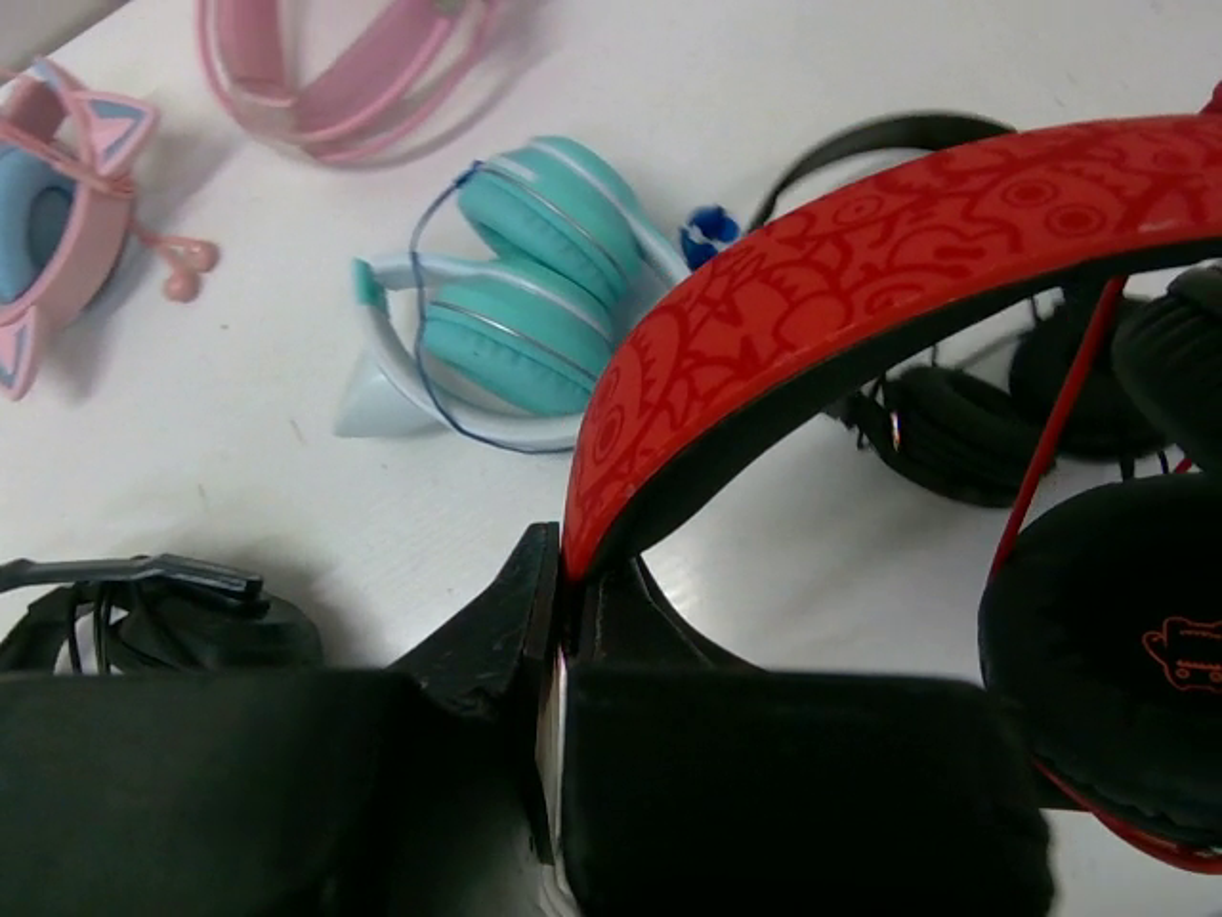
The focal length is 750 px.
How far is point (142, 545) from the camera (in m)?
0.41
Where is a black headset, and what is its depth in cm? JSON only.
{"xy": [197, 616], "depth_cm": 32.8}
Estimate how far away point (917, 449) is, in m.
0.29
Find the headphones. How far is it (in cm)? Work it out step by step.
Location: (520, 329)
Endpoints: (415, 425), (596, 158)
Size in pixels = sqrt((596 - 415)^2 + (425 - 158)^2) = 323 px
Actual size: about 14.4 cm
Distance from the camera = focal length * actual size / size in pixels = 750 * 14.4 / 323 = 33.4 cm
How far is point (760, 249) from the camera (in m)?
0.10
